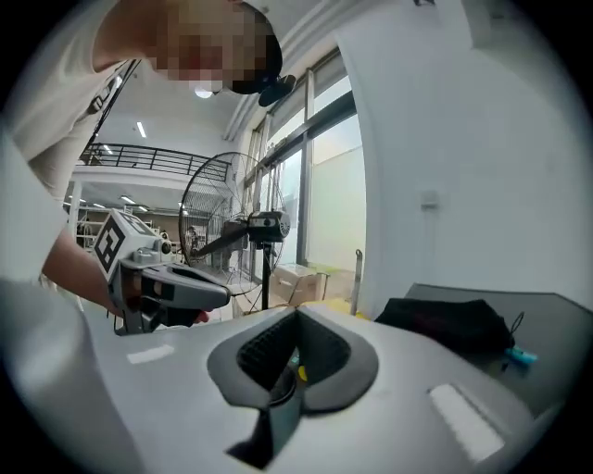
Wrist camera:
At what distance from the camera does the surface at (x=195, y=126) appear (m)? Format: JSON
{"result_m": 3.267}
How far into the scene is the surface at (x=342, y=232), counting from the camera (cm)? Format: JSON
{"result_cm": 128.2}
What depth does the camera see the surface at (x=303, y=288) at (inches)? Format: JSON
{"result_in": 43.7}
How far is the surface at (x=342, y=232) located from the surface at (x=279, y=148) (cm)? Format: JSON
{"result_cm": 184.3}
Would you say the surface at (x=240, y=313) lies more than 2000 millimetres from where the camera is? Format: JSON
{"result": false}
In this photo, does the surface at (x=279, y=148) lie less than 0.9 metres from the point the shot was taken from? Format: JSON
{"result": false}
